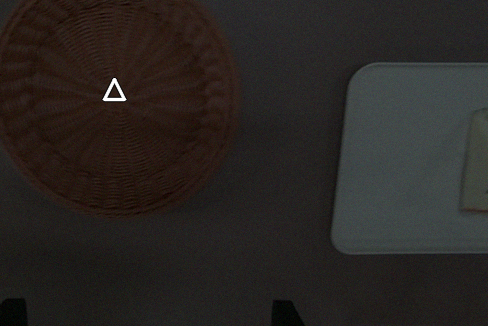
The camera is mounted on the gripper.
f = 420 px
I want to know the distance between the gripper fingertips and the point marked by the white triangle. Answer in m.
0.394 meters
